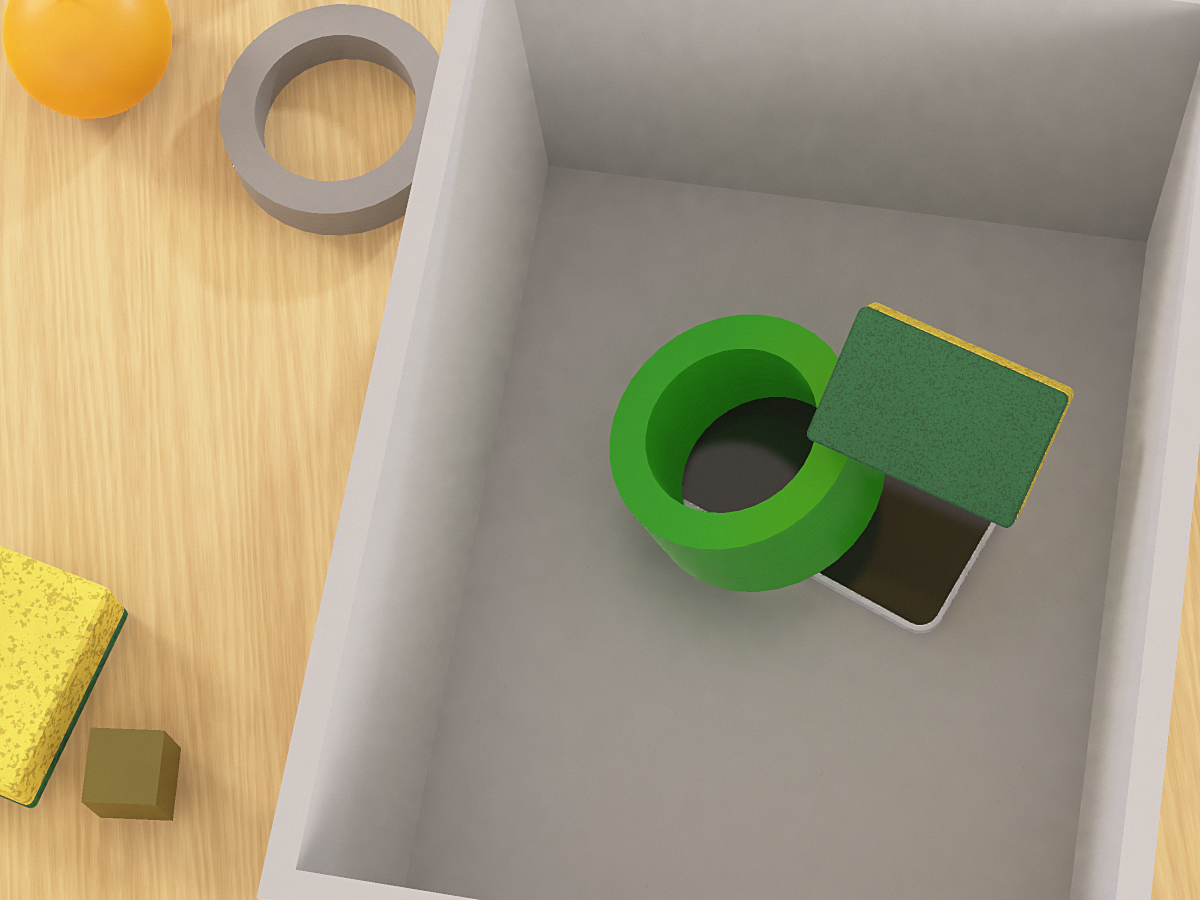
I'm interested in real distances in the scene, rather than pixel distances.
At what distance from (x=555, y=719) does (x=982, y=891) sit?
19.6 cm

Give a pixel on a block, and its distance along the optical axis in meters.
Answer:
(131, 774), 1.129 meters

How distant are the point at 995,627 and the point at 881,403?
14.5 cm

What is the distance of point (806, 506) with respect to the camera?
109.0cm

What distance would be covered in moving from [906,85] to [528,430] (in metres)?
0.233

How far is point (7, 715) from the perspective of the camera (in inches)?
44.78

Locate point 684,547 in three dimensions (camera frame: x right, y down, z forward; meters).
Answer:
(0.035, 0.040, 1.105)

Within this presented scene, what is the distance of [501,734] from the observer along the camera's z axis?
3.782 ft

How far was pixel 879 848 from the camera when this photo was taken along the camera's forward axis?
112.4 cm

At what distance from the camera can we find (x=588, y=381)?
1206 mm

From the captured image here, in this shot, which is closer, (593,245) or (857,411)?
(857,411)

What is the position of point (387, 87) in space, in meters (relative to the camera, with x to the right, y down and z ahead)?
(-0.101, -0.172, 1.267)

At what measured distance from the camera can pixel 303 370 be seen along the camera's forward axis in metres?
1.221

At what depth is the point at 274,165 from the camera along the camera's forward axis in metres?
1.231

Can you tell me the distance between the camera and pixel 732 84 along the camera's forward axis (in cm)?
113.5

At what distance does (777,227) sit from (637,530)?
0.522 ft
